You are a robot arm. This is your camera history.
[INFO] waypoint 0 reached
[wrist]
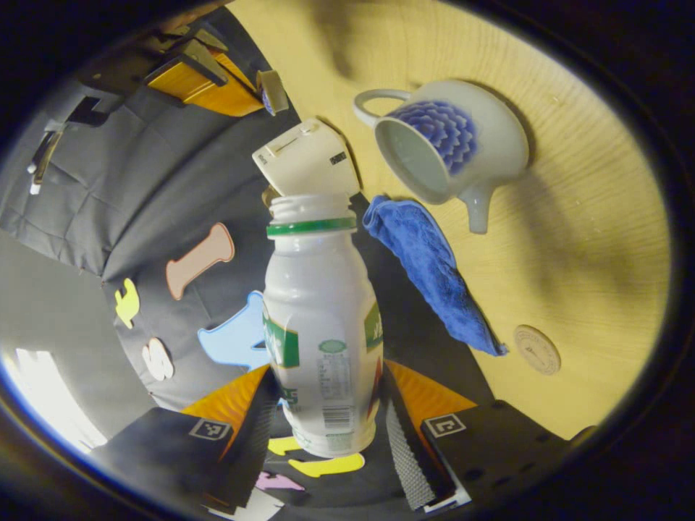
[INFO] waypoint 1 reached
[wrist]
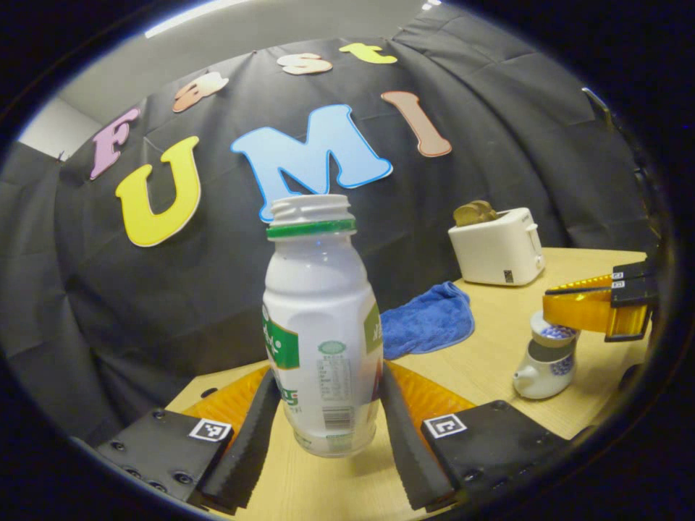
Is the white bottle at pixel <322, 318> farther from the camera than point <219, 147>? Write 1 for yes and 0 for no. 0
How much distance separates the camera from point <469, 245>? 531 mm
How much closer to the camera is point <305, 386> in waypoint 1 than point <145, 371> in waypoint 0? 573 mm
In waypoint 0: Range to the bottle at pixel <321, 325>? 93 mm
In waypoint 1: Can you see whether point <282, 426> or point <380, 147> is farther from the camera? Point <380, 147>
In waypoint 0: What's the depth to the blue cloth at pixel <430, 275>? 374 mm
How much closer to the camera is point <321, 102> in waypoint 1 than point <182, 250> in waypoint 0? 110 mm
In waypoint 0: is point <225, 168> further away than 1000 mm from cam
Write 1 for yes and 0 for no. 0
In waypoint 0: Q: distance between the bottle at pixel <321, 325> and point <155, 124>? 886 mm
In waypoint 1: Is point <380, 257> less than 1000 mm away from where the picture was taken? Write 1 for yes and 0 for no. 1
